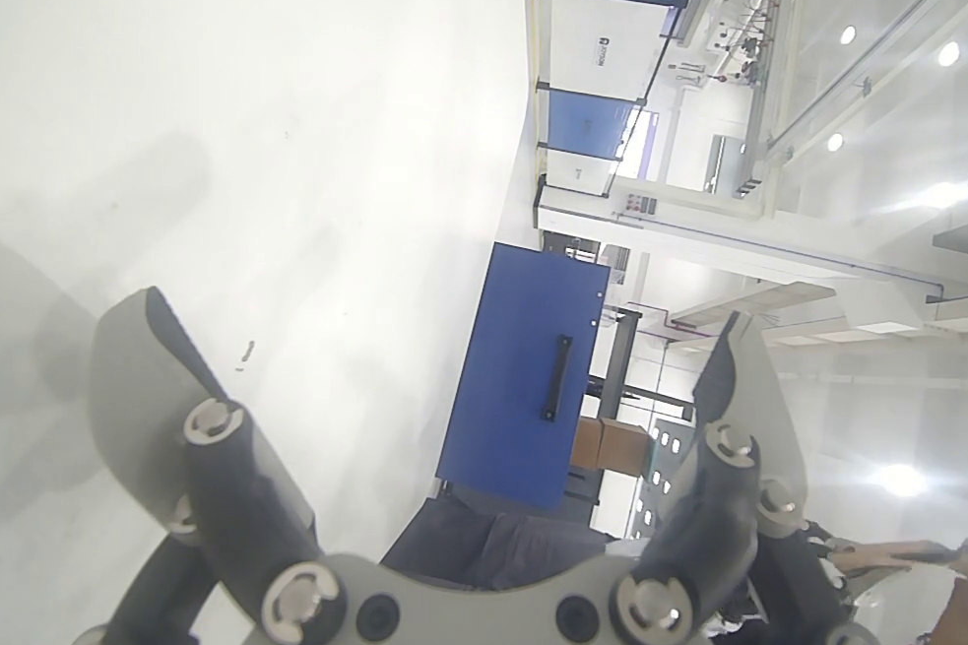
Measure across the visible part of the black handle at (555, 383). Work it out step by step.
Real size ≈ 14.0 cm
Opposite edges: (547, 421), (566, 335)
Apparent size = √((566 - 547)² + (421 - 335)²) = 88 px
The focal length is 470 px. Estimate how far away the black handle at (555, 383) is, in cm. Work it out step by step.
Distance from the camera = focal length × real size / apparent size = 470 × 14.0 / 88 = 74.8 cm
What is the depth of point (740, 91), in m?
6.32
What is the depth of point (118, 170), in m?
0.10
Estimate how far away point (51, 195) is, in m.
0.09
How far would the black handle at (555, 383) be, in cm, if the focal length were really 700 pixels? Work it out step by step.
Distance from the camera = focal length × real size / apparent size = 700 × 14.0 / 88 = 111.4 cm
